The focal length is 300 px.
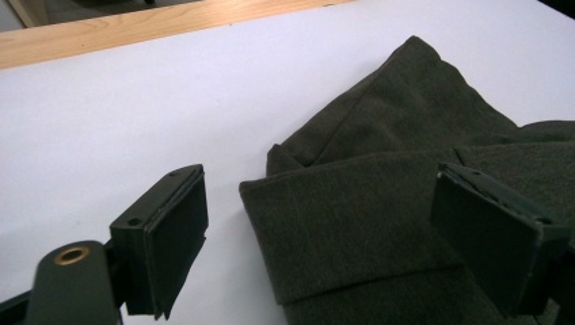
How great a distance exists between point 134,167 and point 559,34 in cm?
45.8

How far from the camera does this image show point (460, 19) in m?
0.34

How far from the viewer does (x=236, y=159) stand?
19.3 centimetres

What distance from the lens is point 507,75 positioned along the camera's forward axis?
10.96 inches

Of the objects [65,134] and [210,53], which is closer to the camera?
[65,134]

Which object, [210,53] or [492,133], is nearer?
[492,133]

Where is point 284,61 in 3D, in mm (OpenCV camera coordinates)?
(-4, -89, 260)

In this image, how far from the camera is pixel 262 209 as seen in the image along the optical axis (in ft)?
0.41

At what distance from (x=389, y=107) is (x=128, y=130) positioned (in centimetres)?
17.7

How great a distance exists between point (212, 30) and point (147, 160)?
0.15 metres

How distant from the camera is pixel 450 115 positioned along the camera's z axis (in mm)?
207

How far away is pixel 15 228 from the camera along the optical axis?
15.4 cm

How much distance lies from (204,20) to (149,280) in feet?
1.06

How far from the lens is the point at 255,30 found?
0.28 metres

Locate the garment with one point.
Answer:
(353, 224)

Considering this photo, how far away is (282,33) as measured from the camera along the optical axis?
28.6cm

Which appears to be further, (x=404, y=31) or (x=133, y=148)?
(x=404, y=31)

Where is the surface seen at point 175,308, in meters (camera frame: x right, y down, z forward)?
(-0.054, 0.069, 0.139)
